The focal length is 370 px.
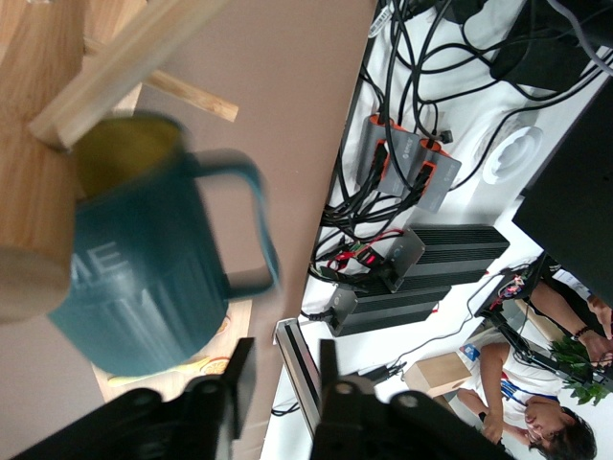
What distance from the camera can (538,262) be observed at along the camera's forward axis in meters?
0.98

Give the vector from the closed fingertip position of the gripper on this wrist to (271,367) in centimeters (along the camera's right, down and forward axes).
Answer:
(-7.2, 22.6, 63.7)

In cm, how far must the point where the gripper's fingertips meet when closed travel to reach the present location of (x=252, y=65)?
29.1

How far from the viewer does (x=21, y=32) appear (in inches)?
6.08

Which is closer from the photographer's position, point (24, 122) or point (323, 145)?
point (24, 122)

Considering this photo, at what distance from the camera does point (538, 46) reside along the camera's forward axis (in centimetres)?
46.1

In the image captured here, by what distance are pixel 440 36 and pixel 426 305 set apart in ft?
1.72

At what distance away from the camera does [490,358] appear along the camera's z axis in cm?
163.8

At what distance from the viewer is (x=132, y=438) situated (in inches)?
3.99

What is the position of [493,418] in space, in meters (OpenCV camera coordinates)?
(0.760, 0.760, 1.518)

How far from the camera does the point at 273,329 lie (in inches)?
27.24

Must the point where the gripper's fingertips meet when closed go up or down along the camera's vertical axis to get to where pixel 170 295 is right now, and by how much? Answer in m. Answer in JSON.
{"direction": "up", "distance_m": 0.037}

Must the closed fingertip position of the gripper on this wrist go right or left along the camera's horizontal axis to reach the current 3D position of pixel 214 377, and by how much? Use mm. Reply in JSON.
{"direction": "left", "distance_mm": 22}

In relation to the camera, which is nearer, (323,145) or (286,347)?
(323,145)

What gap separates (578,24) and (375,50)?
0.24 metres

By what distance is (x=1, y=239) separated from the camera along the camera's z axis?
9.0 cm

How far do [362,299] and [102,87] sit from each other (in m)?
0.58

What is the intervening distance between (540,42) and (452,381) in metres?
1.04

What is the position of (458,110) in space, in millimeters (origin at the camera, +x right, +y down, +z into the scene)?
(202, -167, 502)

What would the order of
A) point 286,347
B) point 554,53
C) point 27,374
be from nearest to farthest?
point 554,53
point 27,374
point 286,347

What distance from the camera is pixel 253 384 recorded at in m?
0.16

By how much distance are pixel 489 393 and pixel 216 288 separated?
174.3cm

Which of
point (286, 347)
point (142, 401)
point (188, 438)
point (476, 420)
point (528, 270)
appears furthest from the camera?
point (476, 420)

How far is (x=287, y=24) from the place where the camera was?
0.34m

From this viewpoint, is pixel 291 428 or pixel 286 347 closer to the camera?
pixel 286 347

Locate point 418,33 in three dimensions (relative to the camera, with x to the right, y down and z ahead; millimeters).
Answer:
(117, -216, 396)

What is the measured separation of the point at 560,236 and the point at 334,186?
318 mm
